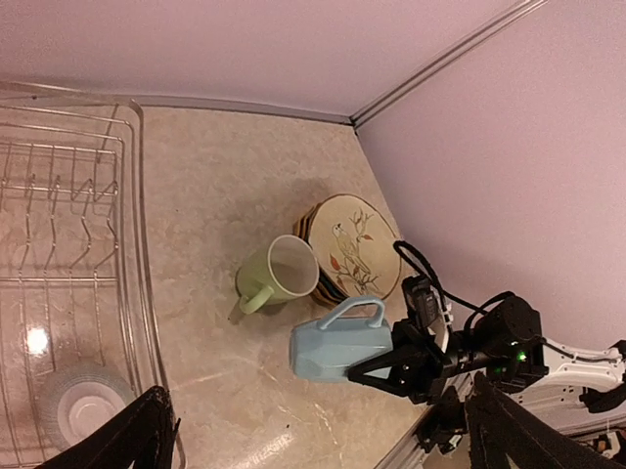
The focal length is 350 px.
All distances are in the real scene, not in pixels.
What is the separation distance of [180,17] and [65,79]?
0.192 meters

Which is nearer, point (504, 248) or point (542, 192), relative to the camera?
point (542, 192)

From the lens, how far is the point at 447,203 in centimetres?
81.9

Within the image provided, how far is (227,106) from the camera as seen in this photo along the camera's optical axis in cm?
61.0

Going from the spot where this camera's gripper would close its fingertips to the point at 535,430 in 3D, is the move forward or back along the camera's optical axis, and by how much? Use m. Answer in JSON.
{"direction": "back", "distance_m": 0.035}

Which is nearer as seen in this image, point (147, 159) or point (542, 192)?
point (147, 159)

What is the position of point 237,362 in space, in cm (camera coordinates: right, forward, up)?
(-10.3, 43.7, -17.2)

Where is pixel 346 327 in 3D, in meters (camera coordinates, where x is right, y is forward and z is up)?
(0.036, 0.368, -0.101)

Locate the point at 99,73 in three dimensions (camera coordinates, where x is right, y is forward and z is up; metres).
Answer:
(-0.317, 0.403, 0.238)

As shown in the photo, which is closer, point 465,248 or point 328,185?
point 328,185

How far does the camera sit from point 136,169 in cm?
43.5

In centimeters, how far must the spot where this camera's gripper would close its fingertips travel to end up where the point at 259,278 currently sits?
33.6

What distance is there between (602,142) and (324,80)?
625 millimetres

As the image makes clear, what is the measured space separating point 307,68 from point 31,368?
0.662 meters

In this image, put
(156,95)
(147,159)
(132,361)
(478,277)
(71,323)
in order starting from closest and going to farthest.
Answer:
(71,323) < (132,361) < (147,159) < (156,95) < (478,277)

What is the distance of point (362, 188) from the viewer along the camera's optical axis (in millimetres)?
804

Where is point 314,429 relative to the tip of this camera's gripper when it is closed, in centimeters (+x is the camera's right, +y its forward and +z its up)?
(0.0, 37.8, -24.7)

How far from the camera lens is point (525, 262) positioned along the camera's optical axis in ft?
2.290

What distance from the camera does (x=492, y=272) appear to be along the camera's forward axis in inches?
29.89

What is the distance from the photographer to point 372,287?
582 mm

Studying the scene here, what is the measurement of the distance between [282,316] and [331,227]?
0.172 m

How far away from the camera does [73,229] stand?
35.0 cm

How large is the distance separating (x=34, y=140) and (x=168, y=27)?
23.7 cm

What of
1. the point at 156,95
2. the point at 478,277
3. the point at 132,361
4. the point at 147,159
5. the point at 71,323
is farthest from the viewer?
the point at 478,277

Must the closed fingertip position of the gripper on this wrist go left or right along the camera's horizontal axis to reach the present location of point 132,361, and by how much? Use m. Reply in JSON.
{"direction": "left", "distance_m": 0.212}

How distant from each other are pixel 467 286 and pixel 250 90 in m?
0.680

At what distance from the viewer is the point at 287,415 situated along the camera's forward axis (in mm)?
452
